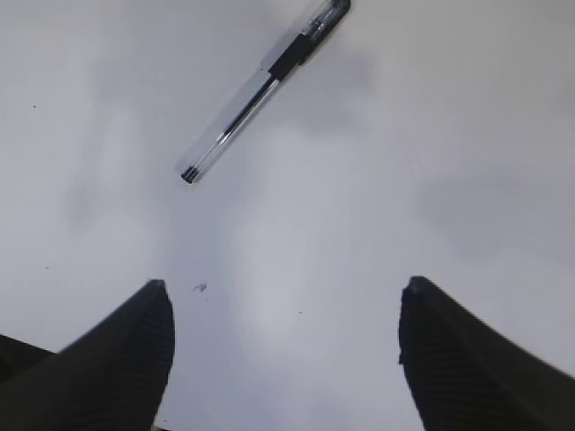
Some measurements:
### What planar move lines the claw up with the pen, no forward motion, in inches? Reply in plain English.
The move is 0.3 inches to the right and 1.6 inches up.

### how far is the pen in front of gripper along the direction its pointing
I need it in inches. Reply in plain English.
Approx. 6.8 inches.

